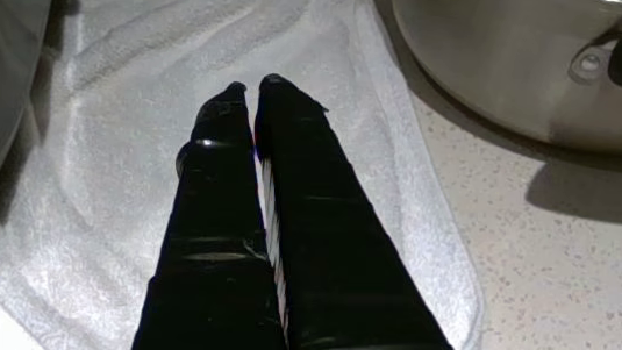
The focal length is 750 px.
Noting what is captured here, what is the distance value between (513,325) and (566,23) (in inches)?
5.89

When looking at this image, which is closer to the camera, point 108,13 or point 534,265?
point 534,265

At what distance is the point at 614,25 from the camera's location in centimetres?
37.8

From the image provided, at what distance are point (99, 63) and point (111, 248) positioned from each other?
0.463 ft

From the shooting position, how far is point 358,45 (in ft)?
1.621

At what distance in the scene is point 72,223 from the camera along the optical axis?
1.212ft

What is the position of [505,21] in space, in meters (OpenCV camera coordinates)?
(0.098, -0.080, 0.402)

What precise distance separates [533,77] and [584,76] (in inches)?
0.99

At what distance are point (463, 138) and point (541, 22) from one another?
0.299ft

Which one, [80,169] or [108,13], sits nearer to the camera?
[80,169]

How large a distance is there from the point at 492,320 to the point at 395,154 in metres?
0.105

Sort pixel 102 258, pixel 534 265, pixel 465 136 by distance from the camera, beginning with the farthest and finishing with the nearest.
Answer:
pixel 465 136, pixel 534 265, pixel 102 258

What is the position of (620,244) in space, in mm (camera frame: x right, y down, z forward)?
(159, 36, 422)

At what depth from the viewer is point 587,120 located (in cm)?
42.8

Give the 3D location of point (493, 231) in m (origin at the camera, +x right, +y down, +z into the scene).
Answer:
(0.094, 0.030, 0.419)

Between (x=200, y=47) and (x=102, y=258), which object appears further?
(x=200, y=47)

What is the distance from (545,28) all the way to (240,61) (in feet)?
0.592

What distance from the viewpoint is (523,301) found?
0.392m

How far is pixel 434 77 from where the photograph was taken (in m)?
0.463

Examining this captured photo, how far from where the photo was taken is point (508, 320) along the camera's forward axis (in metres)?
0.383

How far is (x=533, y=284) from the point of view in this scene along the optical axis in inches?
15.70

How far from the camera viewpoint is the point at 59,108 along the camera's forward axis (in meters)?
0.423

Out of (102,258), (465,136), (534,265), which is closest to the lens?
(102,258)
